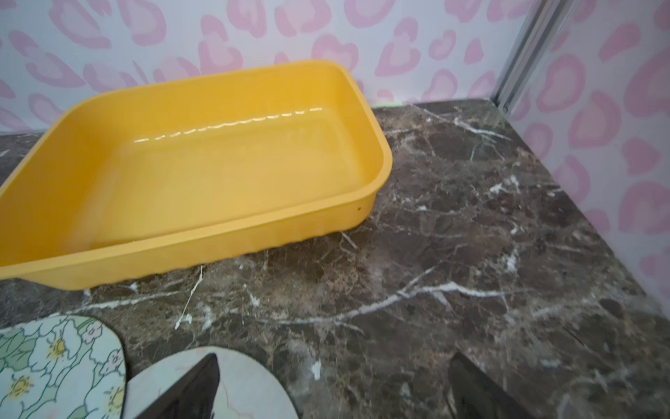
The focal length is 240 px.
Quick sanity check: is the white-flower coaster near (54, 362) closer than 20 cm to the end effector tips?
no
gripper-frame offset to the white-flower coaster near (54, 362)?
23.7 cm to the left, then 10.6 cm down, then 5.8 cm forward
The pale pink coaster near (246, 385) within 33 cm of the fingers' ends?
yes
